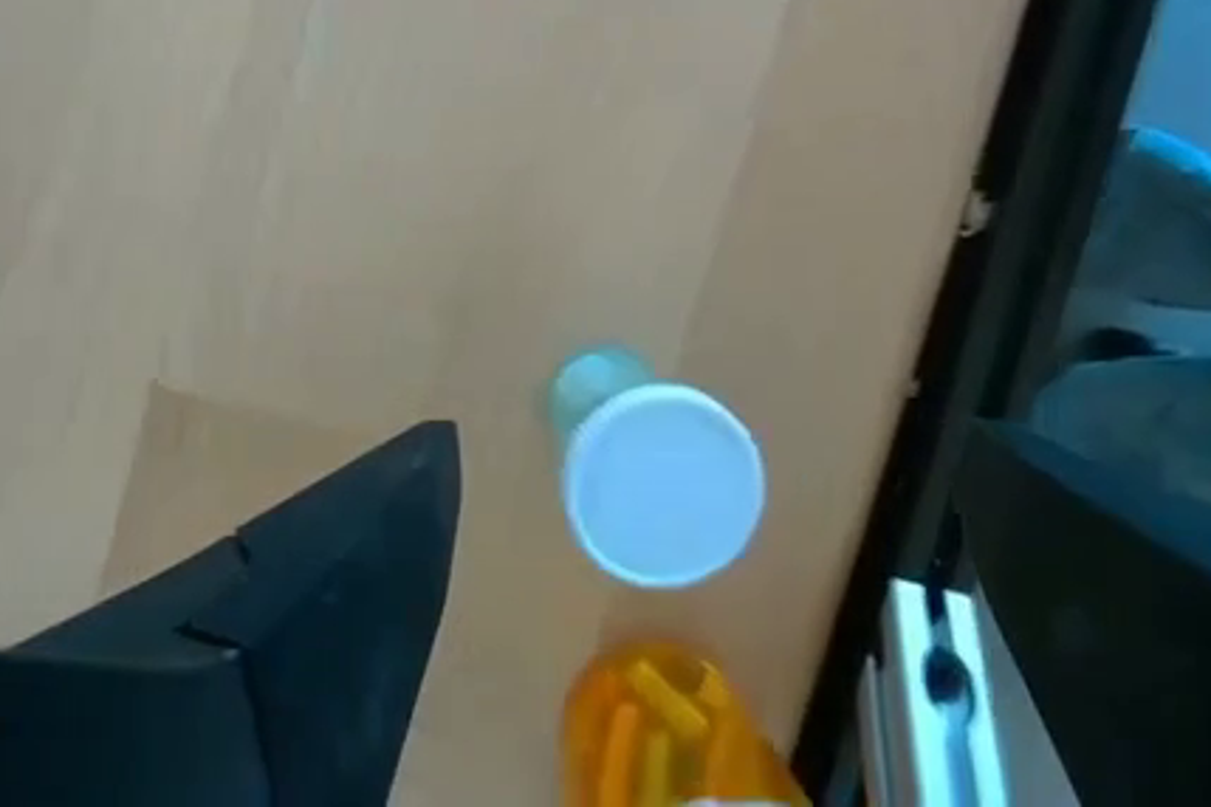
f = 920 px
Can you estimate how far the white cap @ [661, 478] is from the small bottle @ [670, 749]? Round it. Somewhere around 8cm.
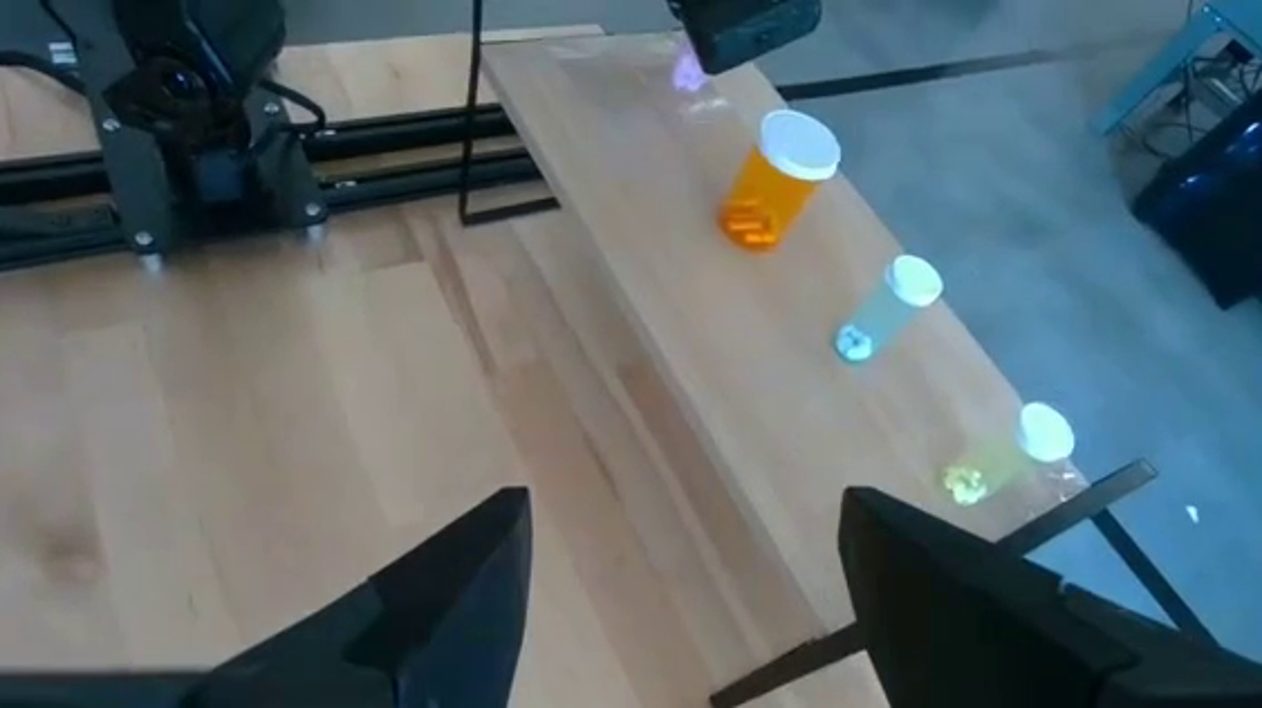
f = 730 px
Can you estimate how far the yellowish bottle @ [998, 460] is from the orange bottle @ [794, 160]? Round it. Somewhere around 18cm.
